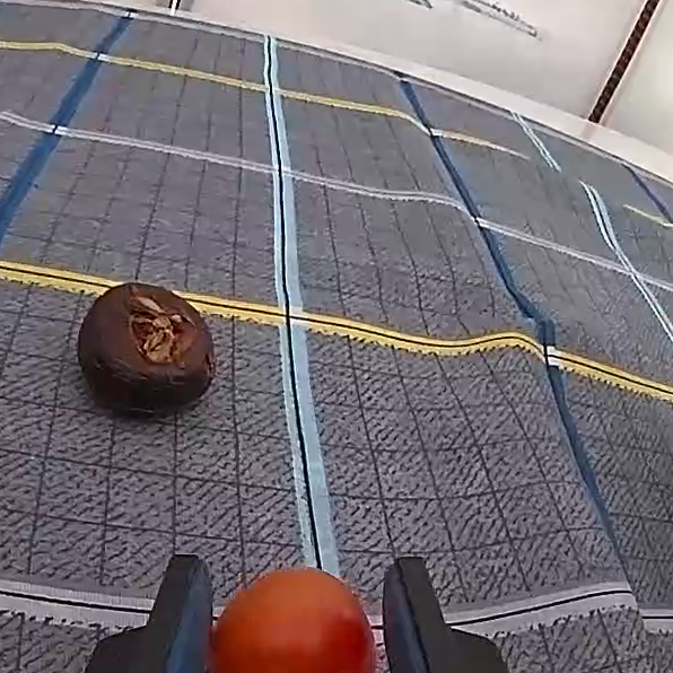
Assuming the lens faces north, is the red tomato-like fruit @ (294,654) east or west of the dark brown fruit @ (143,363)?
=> east
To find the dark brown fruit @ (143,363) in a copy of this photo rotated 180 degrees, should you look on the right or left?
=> right
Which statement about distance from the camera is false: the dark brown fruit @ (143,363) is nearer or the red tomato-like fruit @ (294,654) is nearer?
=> the dark brown fruit is nearer
